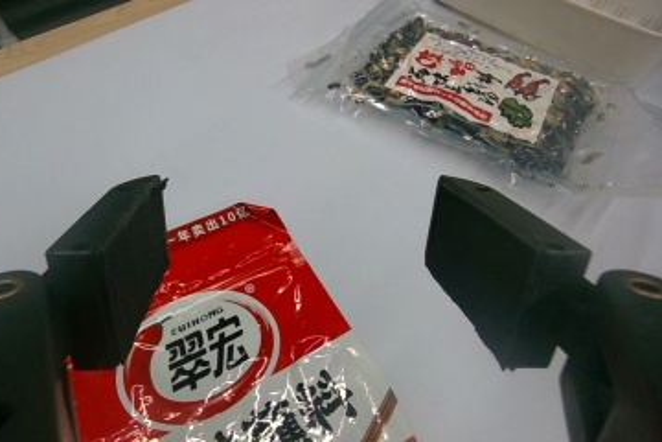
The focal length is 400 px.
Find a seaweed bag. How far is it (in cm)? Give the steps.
Pixel: (493, 98)
Edge pixels: (334, 39), (614, 140)
Size in pixels = √((614 − 334)² + (140 − 39)²) = 298 px
Actual size ≈ 24.2 cm
Depth = focal length × actual size ÷ size in pixels = 400 × 24.2 ÷ 298 = 32.5 cm
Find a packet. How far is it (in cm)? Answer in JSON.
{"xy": [249, 369], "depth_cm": 20.6}
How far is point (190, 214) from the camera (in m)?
0.26
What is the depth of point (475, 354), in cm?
21.7
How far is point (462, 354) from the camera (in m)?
0.22
